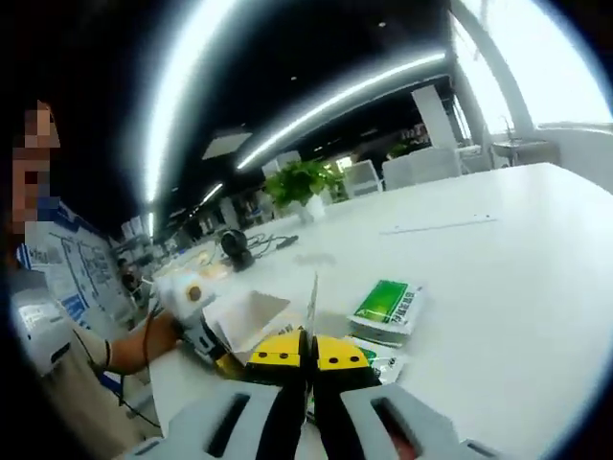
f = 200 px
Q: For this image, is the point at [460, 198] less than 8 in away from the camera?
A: nope
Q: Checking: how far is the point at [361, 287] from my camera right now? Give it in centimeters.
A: 30.3 cm
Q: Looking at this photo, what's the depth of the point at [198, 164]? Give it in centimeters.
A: 370.7 cm
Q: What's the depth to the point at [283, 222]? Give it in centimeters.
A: 140.9 cm
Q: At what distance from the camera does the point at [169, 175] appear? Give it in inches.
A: 132.7 in
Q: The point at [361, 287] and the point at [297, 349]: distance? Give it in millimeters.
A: 234 mm
